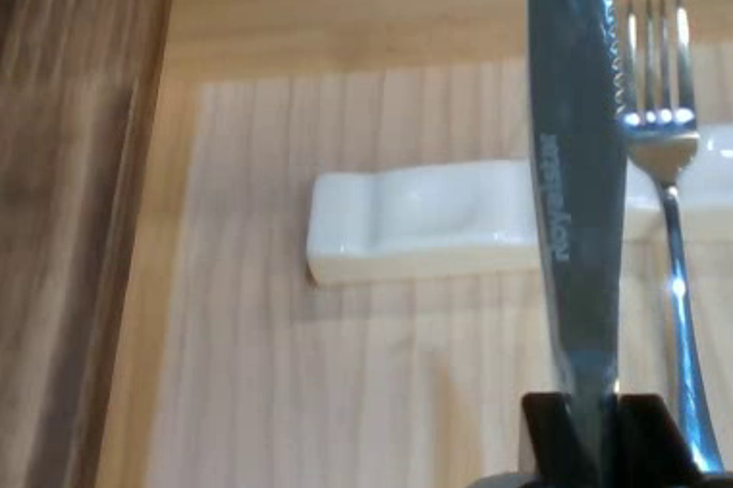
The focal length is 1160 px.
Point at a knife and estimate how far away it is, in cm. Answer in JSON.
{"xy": [571, 37], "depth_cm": 17.5}
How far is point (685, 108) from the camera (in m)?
0.44
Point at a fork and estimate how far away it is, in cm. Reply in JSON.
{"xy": [658, 124], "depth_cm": 43.7}
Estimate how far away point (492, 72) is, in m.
0.49
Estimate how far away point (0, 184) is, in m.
0.37
